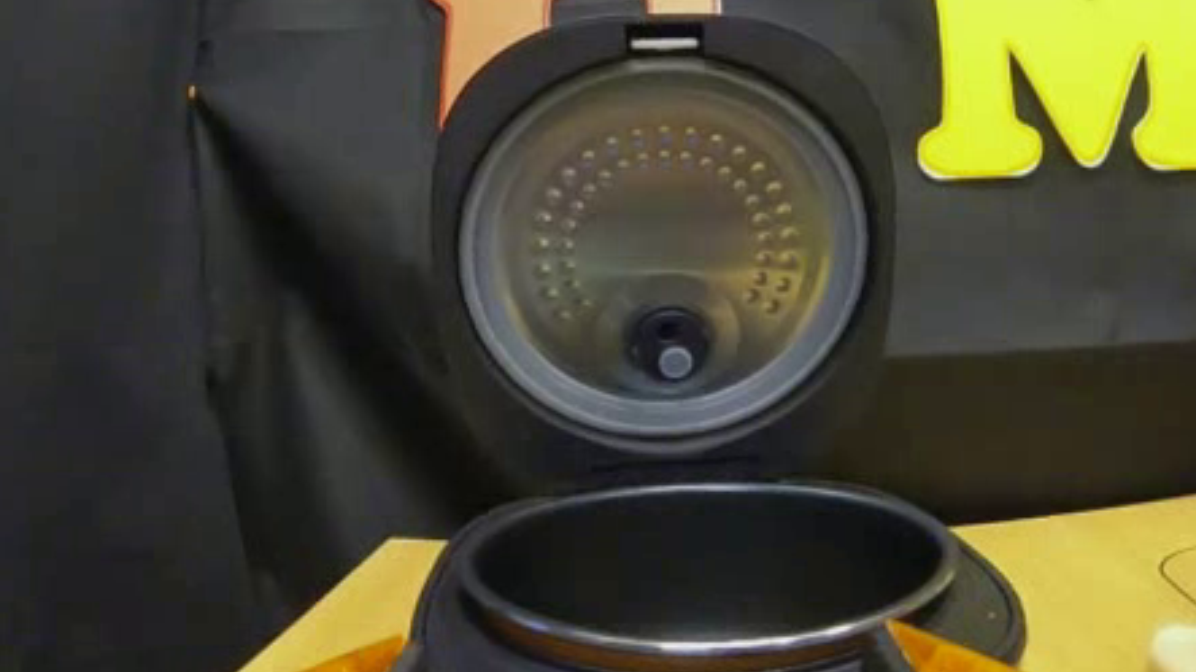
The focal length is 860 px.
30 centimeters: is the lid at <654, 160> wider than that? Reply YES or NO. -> NO
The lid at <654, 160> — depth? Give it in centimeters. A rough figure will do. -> Its depth is about 37 centimeters.
